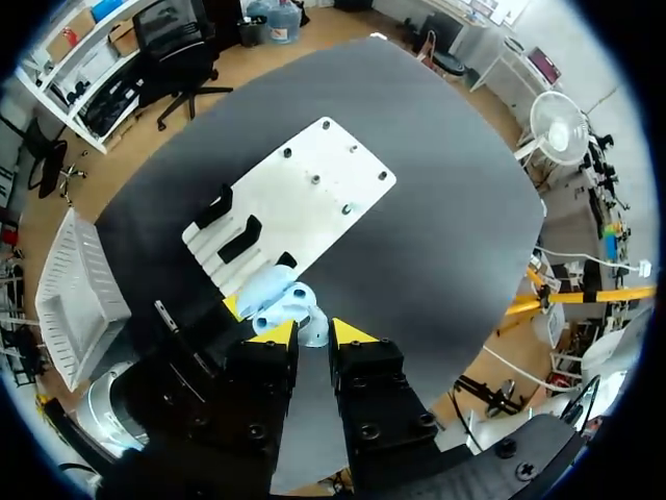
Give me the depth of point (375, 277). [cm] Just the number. 29.4
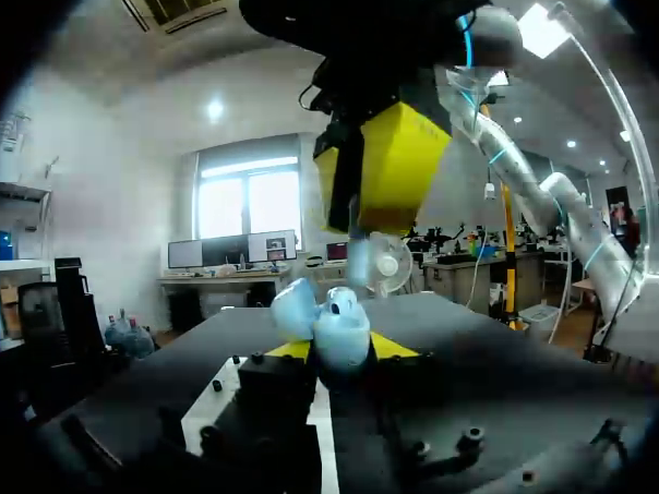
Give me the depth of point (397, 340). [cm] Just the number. 36.5
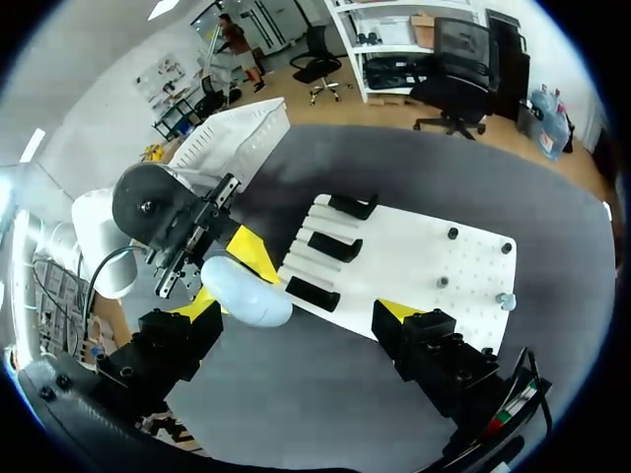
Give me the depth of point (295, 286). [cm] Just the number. 22.8
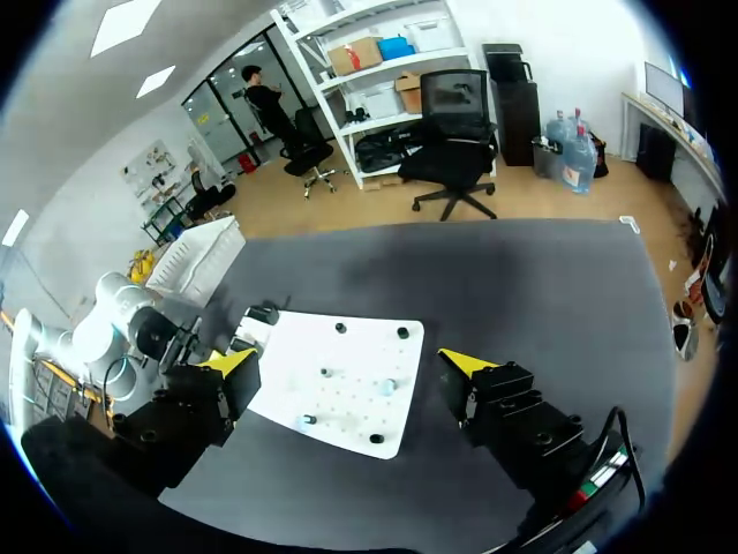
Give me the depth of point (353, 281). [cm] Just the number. 36.4
